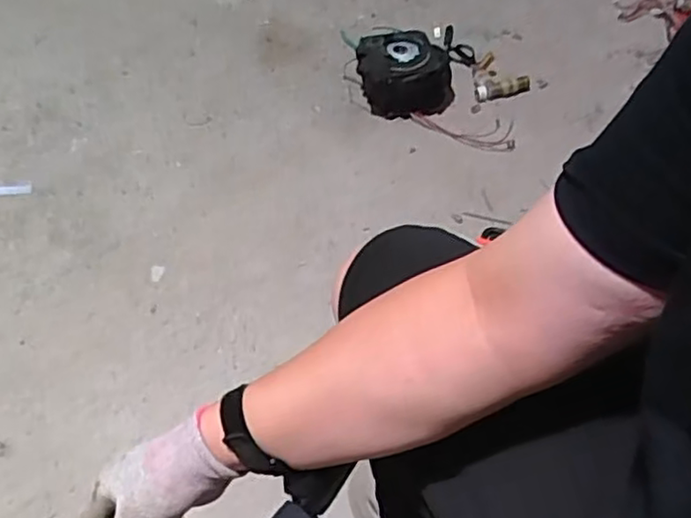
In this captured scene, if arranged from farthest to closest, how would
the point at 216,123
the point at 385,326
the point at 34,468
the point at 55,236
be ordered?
the point at 216,123, the point at 55,236, the point at 34,468, the point at 385,326

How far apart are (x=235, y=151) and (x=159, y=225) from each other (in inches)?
8.35

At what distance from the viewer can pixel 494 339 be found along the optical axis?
16.26 inches

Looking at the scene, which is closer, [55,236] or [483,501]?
[483,501]

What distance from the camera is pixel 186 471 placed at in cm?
51.1

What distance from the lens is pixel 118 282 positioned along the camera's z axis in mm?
1140

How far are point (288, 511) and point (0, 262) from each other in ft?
2.996

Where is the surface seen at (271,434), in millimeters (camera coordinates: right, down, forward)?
(-54, 127, 489)

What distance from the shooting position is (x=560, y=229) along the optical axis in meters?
0.377

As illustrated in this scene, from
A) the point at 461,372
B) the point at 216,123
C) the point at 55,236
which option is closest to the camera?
the point at 461,372

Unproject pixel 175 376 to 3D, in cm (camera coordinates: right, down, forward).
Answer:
(-26.2, 18.2, 104.9)

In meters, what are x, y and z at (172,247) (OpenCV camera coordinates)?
(-0.304, -0.019, 1.192)

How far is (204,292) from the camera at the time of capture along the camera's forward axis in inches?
44.26

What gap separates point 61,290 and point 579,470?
0.930 meters

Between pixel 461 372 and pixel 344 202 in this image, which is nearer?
pixel 461 372

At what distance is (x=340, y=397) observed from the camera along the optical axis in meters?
0.461

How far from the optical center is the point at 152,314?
3.637 ft

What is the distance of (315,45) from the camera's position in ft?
4.950

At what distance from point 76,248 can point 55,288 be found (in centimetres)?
9.4

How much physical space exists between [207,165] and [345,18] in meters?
0.536

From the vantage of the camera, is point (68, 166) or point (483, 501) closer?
point (483, 501)

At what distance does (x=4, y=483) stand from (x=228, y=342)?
0.366 m

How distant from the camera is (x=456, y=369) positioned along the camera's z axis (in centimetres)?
42.4
